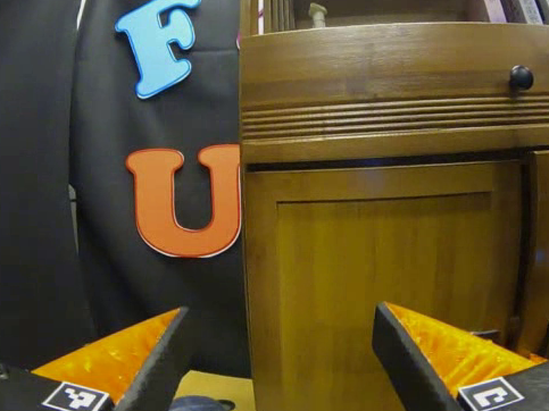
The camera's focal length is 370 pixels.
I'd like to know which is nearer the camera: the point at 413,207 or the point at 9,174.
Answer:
point at 413,207
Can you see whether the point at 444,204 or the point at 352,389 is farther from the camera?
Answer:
point at 352,389
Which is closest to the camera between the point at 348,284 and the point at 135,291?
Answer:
point at 348,284
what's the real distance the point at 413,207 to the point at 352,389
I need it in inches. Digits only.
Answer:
9.3
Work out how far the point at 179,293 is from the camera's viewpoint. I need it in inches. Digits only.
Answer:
30.8
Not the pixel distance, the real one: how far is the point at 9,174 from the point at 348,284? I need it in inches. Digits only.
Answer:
26.3
